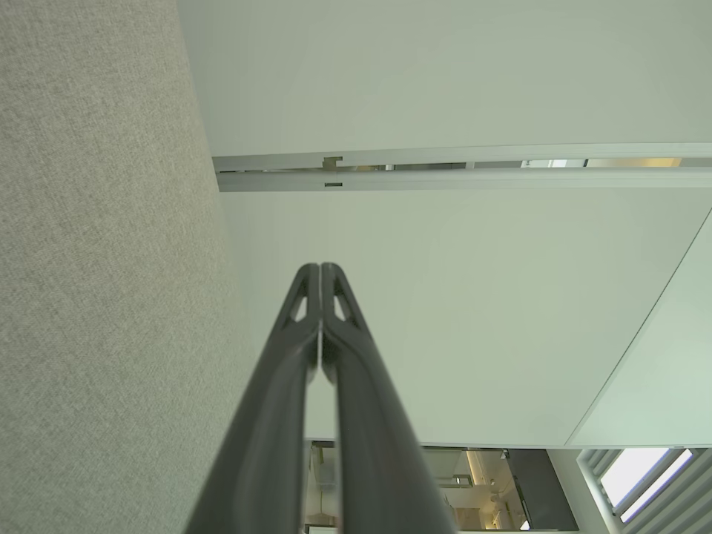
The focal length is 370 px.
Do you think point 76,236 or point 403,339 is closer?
point 76,236

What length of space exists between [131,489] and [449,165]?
27.15 inches

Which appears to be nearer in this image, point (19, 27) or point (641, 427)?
point (19, 27)

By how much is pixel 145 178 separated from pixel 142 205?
21 mm

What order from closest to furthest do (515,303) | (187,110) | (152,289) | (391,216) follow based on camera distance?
(152,289) < (187,110) < (391,216) < (515,303)

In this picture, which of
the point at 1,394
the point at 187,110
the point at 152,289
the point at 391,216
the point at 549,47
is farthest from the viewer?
the point at 391,216

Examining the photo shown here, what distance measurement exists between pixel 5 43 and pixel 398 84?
0.571 metres

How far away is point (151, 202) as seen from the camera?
243mm

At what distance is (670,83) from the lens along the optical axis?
62.2cm

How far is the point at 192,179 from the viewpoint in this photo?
1.036 ft

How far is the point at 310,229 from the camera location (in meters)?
0.770

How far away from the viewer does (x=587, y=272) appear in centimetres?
85.1

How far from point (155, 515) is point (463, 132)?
0.683 meters

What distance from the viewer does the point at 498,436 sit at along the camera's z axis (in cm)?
125.1

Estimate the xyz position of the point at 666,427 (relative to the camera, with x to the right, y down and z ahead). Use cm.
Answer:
(98.5, 51.1, 122.9)

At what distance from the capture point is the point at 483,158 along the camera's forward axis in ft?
2.272

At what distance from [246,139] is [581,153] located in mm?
614

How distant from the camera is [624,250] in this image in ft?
2.681

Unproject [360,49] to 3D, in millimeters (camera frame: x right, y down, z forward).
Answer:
(10, -353, 570)

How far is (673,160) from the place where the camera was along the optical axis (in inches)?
27.61

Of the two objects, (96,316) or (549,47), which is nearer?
(96,316)

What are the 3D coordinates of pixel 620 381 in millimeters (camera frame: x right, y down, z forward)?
(738, 320, 1083)

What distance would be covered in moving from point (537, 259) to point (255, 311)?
0.662 metres
